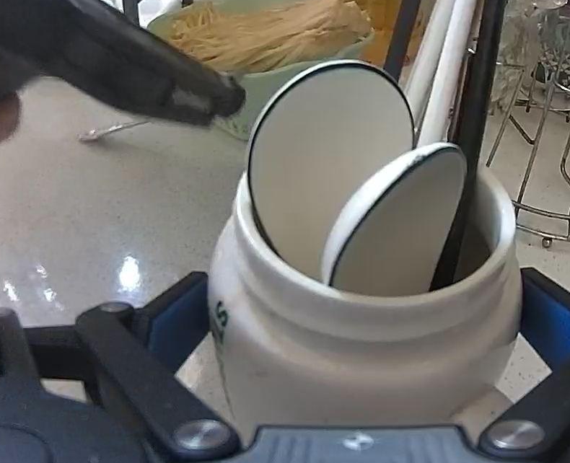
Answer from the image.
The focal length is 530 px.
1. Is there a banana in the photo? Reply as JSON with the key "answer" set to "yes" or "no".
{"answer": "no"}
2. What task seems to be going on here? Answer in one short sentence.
The gripper seems to be grasping or moving a white jar that holds utensils.
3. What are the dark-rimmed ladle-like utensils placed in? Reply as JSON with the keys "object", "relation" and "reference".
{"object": "dark-rimmed ladle-like utensils", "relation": "in", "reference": "white jar"}
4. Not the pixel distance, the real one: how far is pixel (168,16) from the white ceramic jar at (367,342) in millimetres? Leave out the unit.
355
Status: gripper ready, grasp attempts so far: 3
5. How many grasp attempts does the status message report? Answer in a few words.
3 attempts
